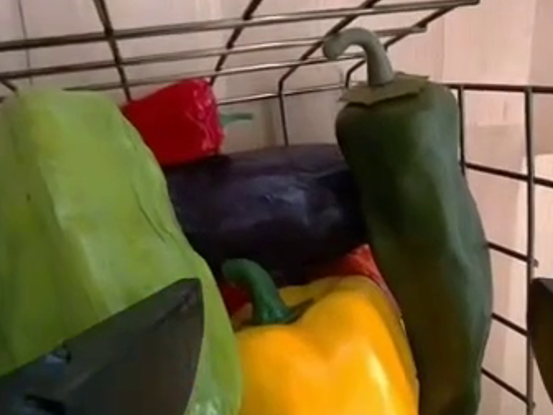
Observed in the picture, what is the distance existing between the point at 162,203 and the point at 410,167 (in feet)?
0.223

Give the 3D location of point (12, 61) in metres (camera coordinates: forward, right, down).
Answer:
(0.194, -0.091, -0.050)

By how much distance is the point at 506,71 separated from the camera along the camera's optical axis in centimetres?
24.1

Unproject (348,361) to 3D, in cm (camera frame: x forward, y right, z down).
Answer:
(14.7, 2.0, 4.3)

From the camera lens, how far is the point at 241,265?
174mm

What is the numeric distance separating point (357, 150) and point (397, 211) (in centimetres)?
2.1

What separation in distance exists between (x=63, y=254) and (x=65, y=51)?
0.106m

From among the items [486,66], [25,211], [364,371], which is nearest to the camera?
[25,211]

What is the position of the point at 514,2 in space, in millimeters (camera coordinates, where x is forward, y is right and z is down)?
(234, 108, -93)

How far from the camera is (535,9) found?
23.7 cm

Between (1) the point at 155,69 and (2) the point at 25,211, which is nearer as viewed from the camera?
(2) the point at 25,211

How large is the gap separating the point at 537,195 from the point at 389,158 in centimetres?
15.4

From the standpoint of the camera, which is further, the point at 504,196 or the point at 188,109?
the point at 504,196

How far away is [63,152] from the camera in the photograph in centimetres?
13.1

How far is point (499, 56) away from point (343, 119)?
125 mm

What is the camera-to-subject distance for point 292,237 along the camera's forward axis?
0.611 feet

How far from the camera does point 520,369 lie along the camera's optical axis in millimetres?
289

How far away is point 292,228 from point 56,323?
0.089 metres

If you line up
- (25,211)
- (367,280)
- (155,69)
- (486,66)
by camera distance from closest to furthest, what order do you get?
(25,211), (367,280), (155,69), (486,66)

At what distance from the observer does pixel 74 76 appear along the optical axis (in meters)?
0.199

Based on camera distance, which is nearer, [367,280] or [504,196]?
[367,280]

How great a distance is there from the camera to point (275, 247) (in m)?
0.186

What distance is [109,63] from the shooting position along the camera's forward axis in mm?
180
